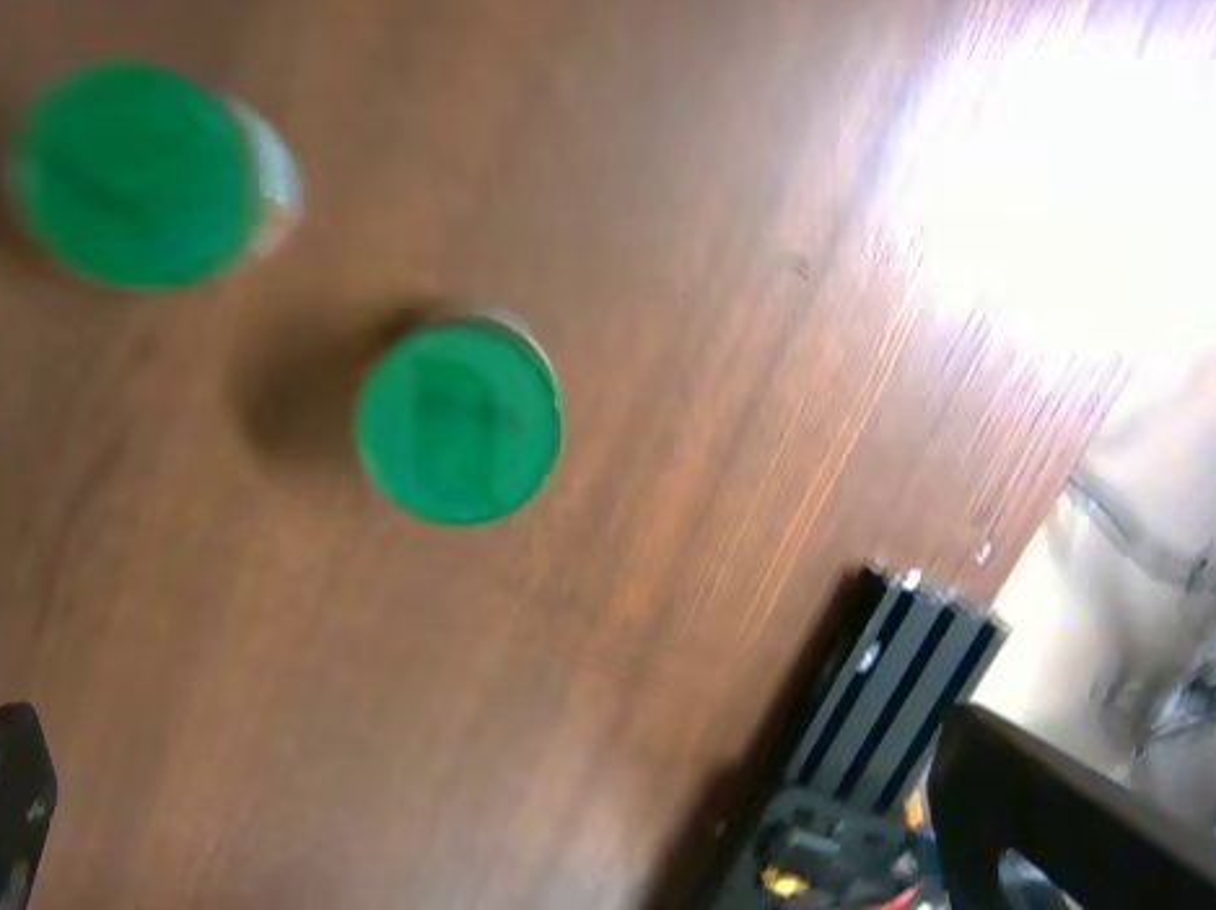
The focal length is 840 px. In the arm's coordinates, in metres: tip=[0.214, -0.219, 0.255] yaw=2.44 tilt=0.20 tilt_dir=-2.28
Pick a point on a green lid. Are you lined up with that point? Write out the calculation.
Green lid: at (460, 400)
Where the gripper would land: (503, 423)
Gap right in the image ≈ -0.014 m
Gap up in the image ≈ 0.008 m
Image right, in the arm's axes = (cos(yaw), sin(yaw)) = (cos(2.44), sin(2.44)) = (-0.764, 0.645)
Image up, in the arm's axes = (-sin(yaw), cos(yaw)) = (-0.645, -0.764)
Move = gap right × image right + gap up × image up = -0.014 × (-0.764, 0.645) + 0.008 × (-0.645, -0.764) = (0.006, -0.015) m
Goal = tip + move = (0.214, -0.219) + (0.006, -0.015) = (0.220, -0.234) m
Length of the move = √(0.006² + (-0.015)²) = 0.016 m
Lined up (within 0.02 m)? 0.016 < 0.02, so yes
